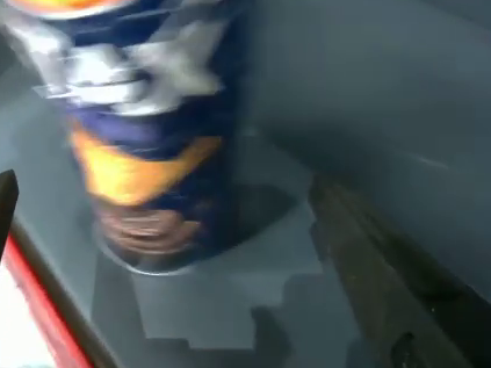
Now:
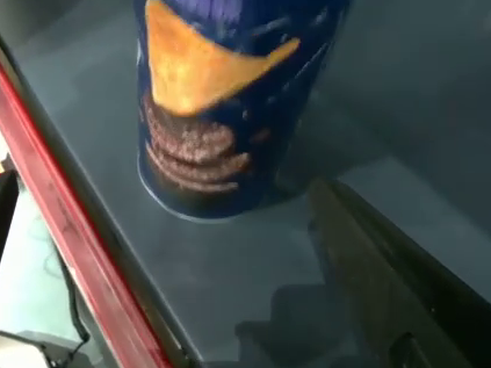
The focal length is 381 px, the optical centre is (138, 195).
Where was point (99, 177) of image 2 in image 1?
[46, 234]
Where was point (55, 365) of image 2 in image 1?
out of view
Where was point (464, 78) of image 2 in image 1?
[376, 100]
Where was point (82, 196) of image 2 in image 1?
[32, 255]
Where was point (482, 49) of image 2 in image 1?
[389, 71]
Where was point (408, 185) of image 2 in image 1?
hidden
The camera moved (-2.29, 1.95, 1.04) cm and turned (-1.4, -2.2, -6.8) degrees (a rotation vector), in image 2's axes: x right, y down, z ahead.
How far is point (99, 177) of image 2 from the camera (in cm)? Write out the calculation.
In image 1: (46, 234)
Lens distortion: small
Without the rotation = (46, 234) rotated by (1.4, 2.2, 6.8) degrees = (58, 214)
Shift in x = 58 - 99 = -41 px
Pixels from centre = 58 - 138 = -80 px
Depth = (focal length * move right - pixels from centre * move ahead) / shift = (381 * (-2.29) - (-80) * 1.04) / (-41) = (-872.49 - (-83.2)) / (-41) = -789.29 / (-41) = 19.3 cm
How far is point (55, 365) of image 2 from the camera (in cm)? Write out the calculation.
In image 1: out of view, so can't triangulate
Depth by eye: about 90.2 cm
